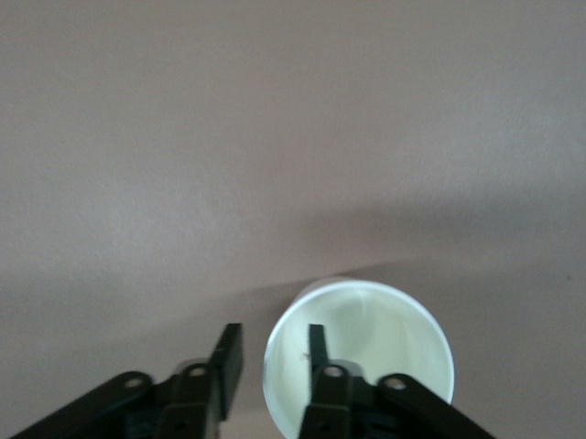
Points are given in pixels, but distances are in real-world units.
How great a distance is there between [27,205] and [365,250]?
216 mm

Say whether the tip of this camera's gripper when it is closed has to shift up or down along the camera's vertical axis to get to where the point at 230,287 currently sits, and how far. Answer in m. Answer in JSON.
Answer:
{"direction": "up", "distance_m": 0.022}

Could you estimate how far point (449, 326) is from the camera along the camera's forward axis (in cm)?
22.4

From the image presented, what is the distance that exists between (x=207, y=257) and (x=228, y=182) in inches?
1.93

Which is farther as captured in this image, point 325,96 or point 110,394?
point 325,96

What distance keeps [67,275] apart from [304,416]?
0.654 feet

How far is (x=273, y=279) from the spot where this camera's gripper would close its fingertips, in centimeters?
6.5

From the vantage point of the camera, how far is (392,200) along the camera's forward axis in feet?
0.732

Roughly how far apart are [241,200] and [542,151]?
193mm

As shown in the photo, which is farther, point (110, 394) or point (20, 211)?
point (20, 211)

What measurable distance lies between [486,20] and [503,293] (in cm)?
17.3

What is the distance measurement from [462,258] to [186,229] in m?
0.175

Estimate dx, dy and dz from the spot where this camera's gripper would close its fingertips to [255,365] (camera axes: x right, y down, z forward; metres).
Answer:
(-0.015, 0.028, 0.060)

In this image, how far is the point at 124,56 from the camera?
0.730 feet

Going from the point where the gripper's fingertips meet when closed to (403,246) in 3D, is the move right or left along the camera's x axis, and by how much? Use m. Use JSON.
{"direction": "right", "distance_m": 0.078}

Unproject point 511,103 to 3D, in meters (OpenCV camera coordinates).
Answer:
(0.136, -0.076, 0.223)

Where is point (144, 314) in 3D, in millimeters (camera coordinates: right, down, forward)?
(-96, 57, 224)

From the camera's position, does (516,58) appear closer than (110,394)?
No

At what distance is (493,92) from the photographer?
0.223 metres

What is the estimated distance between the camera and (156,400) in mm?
112

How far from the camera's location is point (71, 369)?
22.4 cm

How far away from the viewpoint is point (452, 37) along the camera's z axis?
223 millimetres

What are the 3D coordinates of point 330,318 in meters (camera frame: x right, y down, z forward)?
(0.021, 0.058, 0.214)

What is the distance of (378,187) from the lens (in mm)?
223

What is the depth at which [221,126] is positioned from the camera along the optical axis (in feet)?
0.731
